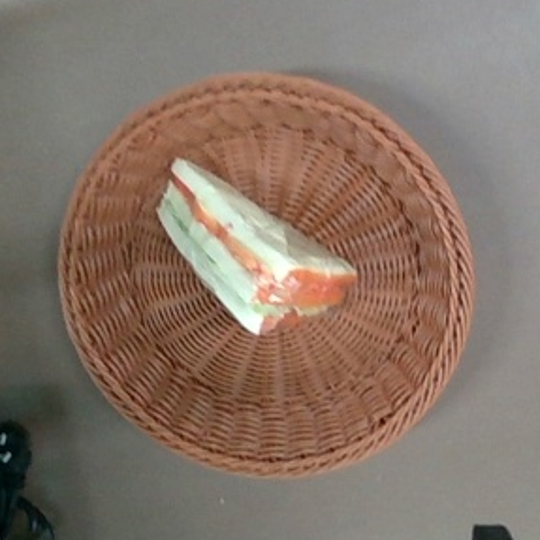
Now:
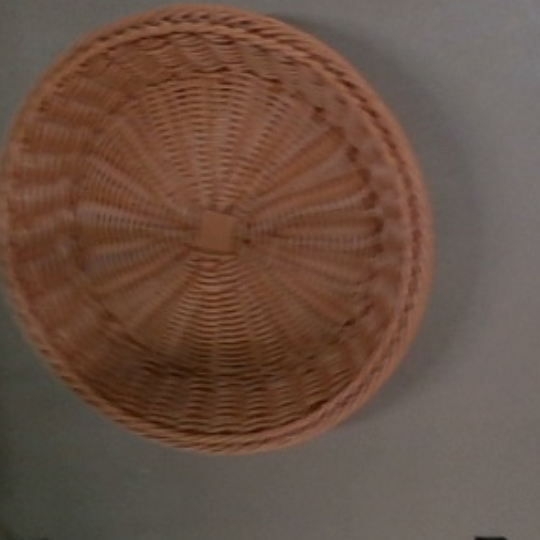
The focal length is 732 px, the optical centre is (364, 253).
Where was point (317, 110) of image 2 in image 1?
[347, 152]
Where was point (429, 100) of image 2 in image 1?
[448, 130]
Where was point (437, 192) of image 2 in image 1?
[464, 211]
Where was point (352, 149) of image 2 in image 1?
[384, 183]
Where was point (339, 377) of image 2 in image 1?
[400, 391]
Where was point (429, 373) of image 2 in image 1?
[476, 375]
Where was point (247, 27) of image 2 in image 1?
[283, 89]
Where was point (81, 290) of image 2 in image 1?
[148, 344]
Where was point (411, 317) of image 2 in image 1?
[460, 328]
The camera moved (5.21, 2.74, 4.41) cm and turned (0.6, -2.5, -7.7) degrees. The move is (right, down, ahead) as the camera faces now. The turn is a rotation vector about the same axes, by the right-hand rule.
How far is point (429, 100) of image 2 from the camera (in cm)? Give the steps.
In image 1: (448, 130)
Lens distortion: small
Corrected for the turn = (448, 130) rotated by (-0.6, 2.5, 7.7) degrees = (496, 152)
Parallax in x = 496 - 429 = 67 px
Pixels from centre = 496 - 364 = 132 px
Depth = (focal length · move right - pixels from centre · move ahead) / parallax = (732 · 5.21 - 132 · 4.41) / 67 = (3813.72 - 582.12) / 67 = 3231.6 / 67 = 48.2 cm
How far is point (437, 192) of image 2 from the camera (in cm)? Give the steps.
In image 1: (464, 211)
Lens distortion: small
Corrected for the turn = (464, 211) rotated by (-0.6, 2.5, 7.7) degrees = (501, 234)
Parallax in x = 501 - 437 = 64 px
Pixels from centre = 501 - 364 = 137 px
Depth = (focal length · move right - pixels from centre · move ahead) / parallax = (732 · 5.21 - 137 · 4.41) / 64 = (3813.72 - 604.17) / 64 = 3209.55 / 64 = 50.1 cm
